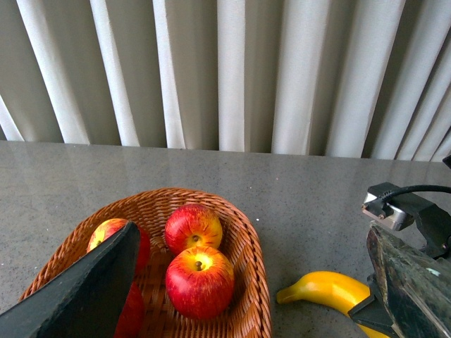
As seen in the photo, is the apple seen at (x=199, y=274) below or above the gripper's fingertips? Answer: below
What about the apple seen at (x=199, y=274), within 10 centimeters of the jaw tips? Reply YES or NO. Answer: NO
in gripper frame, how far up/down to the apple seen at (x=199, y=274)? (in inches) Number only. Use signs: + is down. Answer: 6.0
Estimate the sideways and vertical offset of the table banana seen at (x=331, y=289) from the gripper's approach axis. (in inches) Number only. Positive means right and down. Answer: (4.6, 8.4)
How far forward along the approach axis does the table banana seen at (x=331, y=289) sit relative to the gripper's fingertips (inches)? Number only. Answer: 5.5
